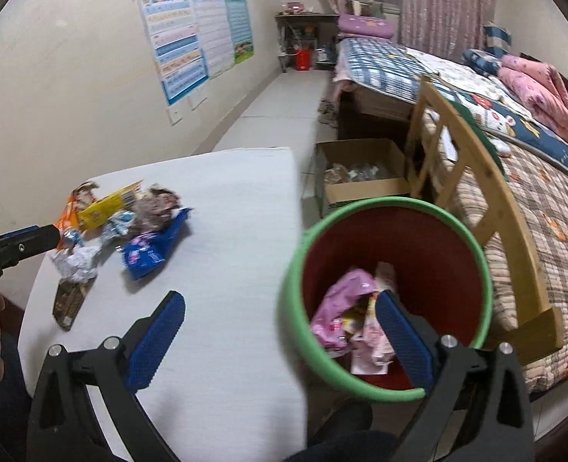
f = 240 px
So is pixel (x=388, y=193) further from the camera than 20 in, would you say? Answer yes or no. yes
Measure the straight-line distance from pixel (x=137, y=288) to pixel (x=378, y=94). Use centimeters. 83.5 cm
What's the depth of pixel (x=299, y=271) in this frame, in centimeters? 23.3 cm
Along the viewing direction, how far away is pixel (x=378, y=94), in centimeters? 65.0 cm
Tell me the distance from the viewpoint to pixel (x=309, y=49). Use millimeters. 2093 mm
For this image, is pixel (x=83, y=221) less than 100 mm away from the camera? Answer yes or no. no
